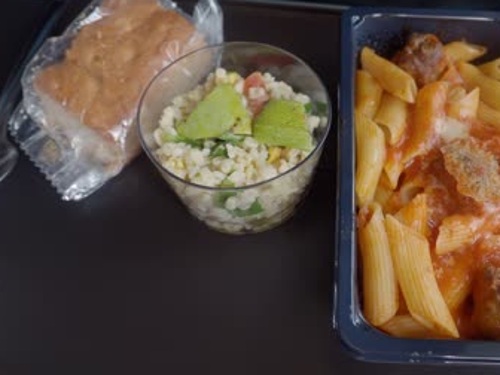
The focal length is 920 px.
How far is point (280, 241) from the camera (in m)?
0.398
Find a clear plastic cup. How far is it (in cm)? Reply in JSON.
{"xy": [259, 192], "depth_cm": 37.3}
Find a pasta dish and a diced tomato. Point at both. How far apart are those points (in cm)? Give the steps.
Pasta dish: at (453, 200), depth ≈ 39.2 cm
Diced tomato: at (256, 100), depth ≈ 40.4 cm
Gap in the image plane ≈ 9.5 cm
Depth gap = 40.4 - 39.2 = 1.2 cm
Straight-line distance = sqrt(gap in the image plane^2 + depth gap^2) = sqrt(9.5^2 + 1.2^2) = 9.6 cm
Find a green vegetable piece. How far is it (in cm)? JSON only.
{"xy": [215, 115], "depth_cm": 38.8}
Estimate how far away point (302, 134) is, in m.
0.384
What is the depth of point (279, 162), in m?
0.383
